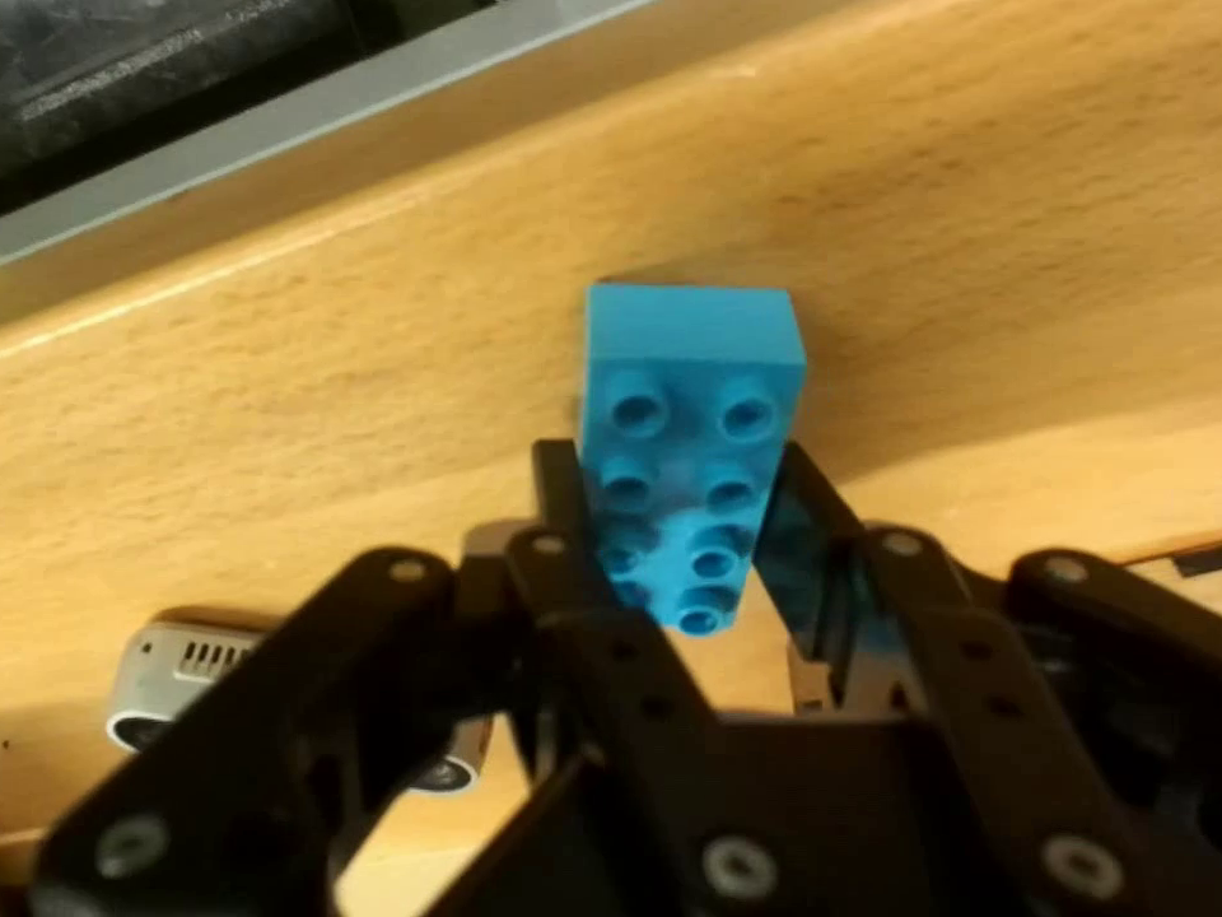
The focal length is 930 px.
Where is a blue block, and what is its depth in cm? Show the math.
Pixel: (696, 361)
Edges: (579, 452), (777, 465)
Size in the image = sqrt((777 - 579)**2 + (465 - 452)**2) = 198 px
True size ~ 3.1 cm
Distance from the camera = focal length * true size / size in the image = 930 * 3.1 / 198 = 14.6 cm
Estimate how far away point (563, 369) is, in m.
0.165
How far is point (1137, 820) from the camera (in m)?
0.077
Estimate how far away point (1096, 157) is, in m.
0.133
